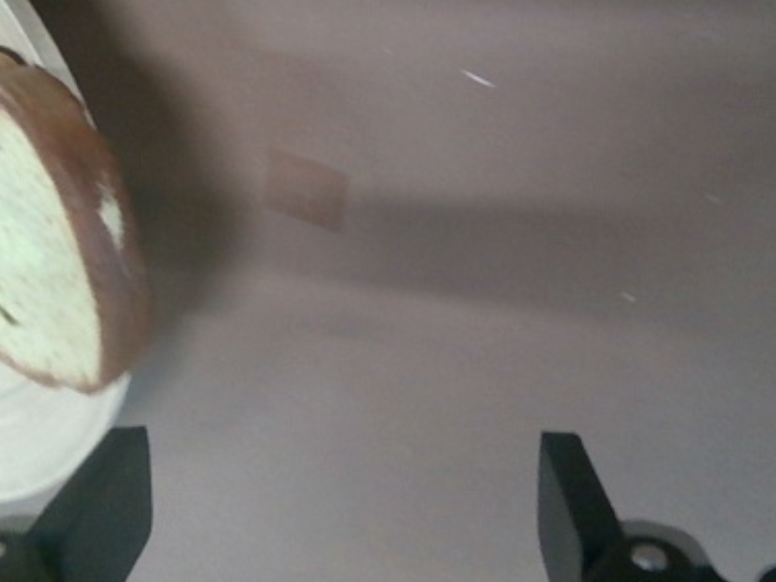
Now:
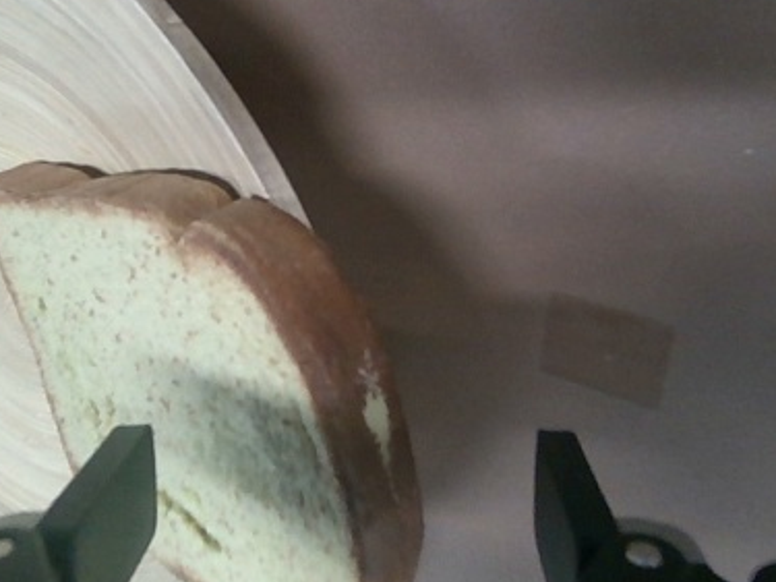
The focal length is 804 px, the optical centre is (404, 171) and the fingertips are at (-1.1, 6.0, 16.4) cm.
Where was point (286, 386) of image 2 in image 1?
[47, 194]
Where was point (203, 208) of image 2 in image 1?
out of view
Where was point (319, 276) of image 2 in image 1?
[70, 120]
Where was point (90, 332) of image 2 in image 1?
out of view
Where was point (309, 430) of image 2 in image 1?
[62, 224]
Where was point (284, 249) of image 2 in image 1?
[46, 101]
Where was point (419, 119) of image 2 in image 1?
[174, 16]
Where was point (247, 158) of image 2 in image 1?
[26, 35]
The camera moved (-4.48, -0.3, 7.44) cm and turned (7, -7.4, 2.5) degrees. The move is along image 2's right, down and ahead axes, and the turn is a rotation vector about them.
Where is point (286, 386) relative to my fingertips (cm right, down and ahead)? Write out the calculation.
Match in image 1: (47, 194)
Lens distortion: small
Without the rotation = (47, 194) rotated by (-7, 7.4, -2.5) degrees = (165, 303)
Shift in x = 165 - 286 = -121 px
Pixels from centre = 165 - 404 = -239 px
Depth = (focal length * move right - pixels from centre * move ahead) / shift = (804 * (-4.48) - (-239) * 7.44) / (-121) = (-3601.92 - (-1778.16)) / (-121) = -1823.76 / (-121) = 15.1 cm
Right of the camera = (x - centre x) * depth / focal length = (286 - 404) * 15.1 / 804 = -2.2 cm
Down from the camera = (y - centre y) * depth / focal length = (386 - 171) * 15.1 / 804 = 4.0 cm
From the fingertips = (right, down, depth) - fingertips = (-2.2, 4.0, 15.1) - (-1.1, 6.0, 16.4) = (-1.1, -2.0, -1.3) cm
Would closing now pinch that exact spot? no
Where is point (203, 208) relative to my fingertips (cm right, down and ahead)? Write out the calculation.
Match in image 1: out of view, so can't triangulate
Depth: about 16.2 cm
Right of the camera = (x - centre x) * depth / focal length = (203 - 404) * 16.2 / 804 = -4.0 cm
Down from the camera = (y - centre y) * depth / focal length = (208 - 171) * 16.2 / 804 = 0.7 cm
From the fingertips = (right, down, depth) - fingertips = (-4.0, 0.7, 16.2) - (-1.1, 6.0, 16.4) = (-2.9, -5.3, -0.2) cm
Would closing now pinch that exact spot? no
